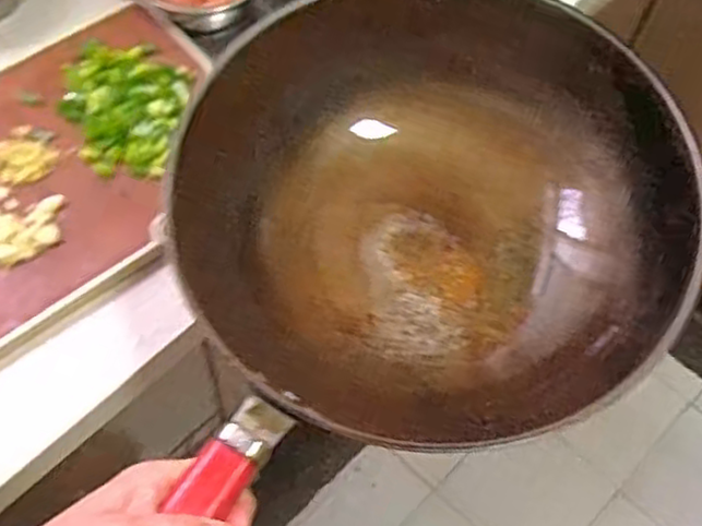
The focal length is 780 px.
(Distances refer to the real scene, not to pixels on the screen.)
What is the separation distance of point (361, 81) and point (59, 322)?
0.356 m

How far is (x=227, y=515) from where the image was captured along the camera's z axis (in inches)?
15.73

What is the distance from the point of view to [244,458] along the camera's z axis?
40.8 centimetres

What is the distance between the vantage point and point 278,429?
16.66 inches

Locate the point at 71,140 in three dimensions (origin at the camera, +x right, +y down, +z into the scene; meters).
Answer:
(-0.287, -0.122, 0.804)

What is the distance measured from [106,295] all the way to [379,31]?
35.4cm

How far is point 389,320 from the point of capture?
541mm

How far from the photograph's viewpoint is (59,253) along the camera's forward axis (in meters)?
0.732

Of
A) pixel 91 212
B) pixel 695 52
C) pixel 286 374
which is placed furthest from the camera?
pixel 695 52

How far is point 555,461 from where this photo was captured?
1.439m

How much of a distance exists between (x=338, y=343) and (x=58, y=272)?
33.3 cm

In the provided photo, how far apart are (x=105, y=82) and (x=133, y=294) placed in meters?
0.230

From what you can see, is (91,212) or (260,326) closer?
(260,326)

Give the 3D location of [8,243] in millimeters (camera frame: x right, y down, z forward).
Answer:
(-326, -16, 732)

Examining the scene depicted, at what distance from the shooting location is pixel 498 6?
22.52 inches

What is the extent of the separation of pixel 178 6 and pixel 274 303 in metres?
0.489

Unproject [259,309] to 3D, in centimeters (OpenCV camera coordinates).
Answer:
(-6.3, 3.3, 52.2)

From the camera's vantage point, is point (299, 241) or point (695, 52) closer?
point (299, 241)

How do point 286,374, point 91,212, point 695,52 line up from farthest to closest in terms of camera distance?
1. point 695,52
2. point 91,212
3. point 286,374

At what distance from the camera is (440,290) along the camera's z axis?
21.76 inches

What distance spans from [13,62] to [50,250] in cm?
26.2

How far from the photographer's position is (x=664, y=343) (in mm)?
443

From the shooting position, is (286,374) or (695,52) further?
(695,52)
